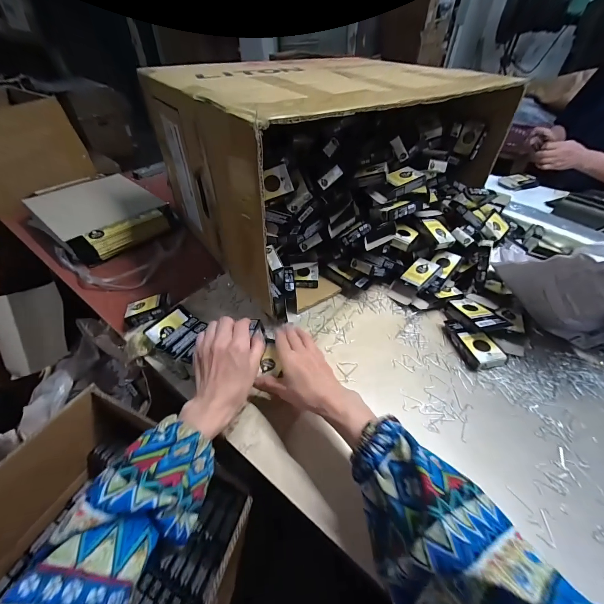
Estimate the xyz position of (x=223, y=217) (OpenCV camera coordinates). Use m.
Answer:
(-0.133, -0.144, 0.491)

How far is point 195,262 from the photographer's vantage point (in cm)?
66.1

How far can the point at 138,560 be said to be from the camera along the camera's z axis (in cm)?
22.8

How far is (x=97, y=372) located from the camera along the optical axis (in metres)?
0.75

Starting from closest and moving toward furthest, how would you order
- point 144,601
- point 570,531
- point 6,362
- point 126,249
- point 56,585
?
point 56,585, point 570,531, point 144,601, point 126,249, point 6,362

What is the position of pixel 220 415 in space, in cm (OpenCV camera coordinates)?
(-8.9, 12.5, 31.8)

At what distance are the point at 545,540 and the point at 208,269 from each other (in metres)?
0.68

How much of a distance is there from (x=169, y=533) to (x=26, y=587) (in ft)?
0.31

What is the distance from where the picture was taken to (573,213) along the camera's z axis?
74.0cm

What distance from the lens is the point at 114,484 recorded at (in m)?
0.25

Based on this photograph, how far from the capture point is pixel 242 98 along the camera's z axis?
0.37 meters

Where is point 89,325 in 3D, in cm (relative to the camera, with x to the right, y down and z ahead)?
(-54.0, 6.0, 73.4)

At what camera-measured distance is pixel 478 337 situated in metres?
0.49

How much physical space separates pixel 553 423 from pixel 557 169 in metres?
0.93

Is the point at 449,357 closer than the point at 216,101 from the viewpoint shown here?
No

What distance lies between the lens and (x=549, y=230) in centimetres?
66.6

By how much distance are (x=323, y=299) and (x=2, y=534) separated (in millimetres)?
604

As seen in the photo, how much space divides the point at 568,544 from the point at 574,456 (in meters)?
0.11

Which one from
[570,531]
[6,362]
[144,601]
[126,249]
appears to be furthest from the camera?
[6,362]

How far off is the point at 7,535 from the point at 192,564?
0.27m

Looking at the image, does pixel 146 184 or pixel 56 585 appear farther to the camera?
pixel 146 184

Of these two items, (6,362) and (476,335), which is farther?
(6,362)

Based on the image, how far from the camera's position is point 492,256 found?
22.15 inches
